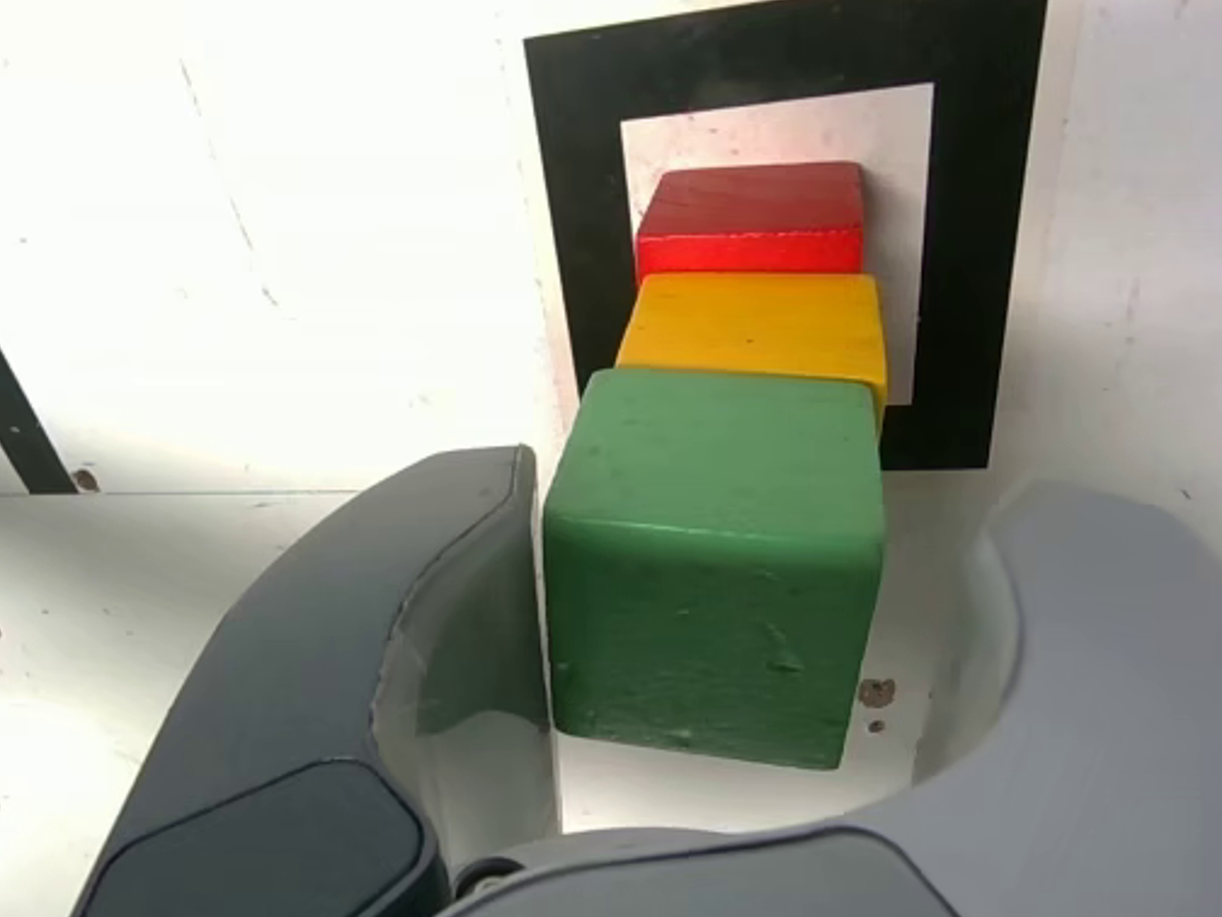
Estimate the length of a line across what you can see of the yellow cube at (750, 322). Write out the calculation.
Physical size: about 4.3 cm
Edges: (636, 301), (884, 347)
Apparent size = sqrt((884 - 636)^2 + (347 - 301)^2) = 252 px
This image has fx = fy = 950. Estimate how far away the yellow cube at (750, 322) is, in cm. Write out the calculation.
Distance from the camera = focal length * physical size / apparent size = 950 * 4.3 / 252 = 16.2 cm
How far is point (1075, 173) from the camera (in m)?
0.18
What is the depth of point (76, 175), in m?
0.24
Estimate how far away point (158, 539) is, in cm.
30.9
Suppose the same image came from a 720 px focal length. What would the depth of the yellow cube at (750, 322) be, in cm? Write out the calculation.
Distance from the camera = focal length * physical size / apparent size = 720 * 4.3 / 252 = 12.3 cm
